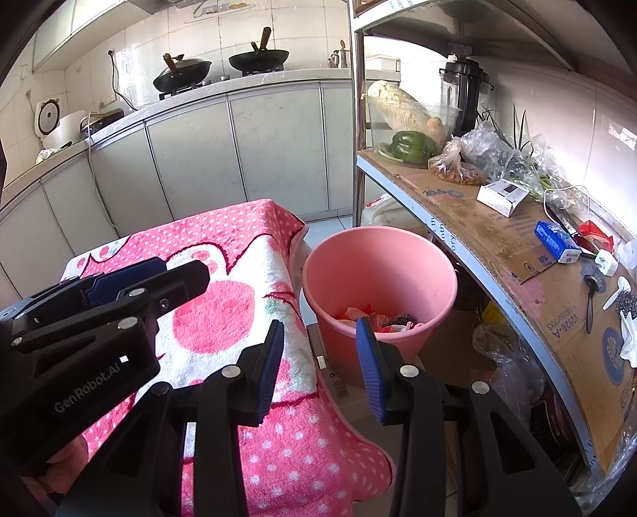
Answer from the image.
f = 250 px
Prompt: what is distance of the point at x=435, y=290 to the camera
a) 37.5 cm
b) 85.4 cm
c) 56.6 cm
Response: a

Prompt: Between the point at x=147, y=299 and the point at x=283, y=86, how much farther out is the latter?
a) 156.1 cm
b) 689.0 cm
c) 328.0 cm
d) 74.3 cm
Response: d

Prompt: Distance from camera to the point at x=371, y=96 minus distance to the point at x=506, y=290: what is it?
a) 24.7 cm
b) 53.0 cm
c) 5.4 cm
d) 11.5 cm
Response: a

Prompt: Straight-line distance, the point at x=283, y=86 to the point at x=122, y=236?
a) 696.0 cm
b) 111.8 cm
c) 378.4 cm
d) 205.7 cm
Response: b

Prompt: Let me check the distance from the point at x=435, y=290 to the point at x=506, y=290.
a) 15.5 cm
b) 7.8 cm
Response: a

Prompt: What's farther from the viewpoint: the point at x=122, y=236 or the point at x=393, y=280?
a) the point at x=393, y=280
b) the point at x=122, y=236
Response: b

